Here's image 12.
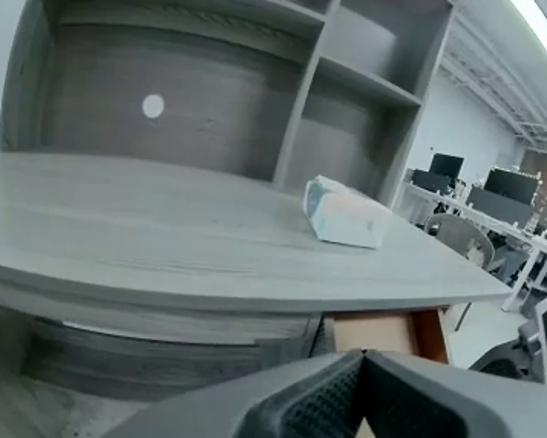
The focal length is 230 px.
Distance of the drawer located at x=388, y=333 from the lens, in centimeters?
28.0
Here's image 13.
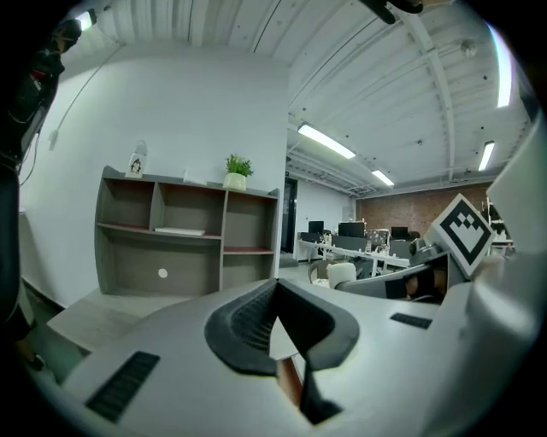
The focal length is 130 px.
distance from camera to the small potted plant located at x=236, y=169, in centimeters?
54.6
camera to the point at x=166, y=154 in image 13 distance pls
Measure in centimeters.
50.5
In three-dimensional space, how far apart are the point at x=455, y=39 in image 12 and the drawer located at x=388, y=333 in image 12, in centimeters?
345.0
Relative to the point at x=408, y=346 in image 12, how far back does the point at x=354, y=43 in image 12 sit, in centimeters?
18.8
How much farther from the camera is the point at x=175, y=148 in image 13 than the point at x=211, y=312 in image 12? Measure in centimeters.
31.9
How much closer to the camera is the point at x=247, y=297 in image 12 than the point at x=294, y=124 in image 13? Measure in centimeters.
168.9
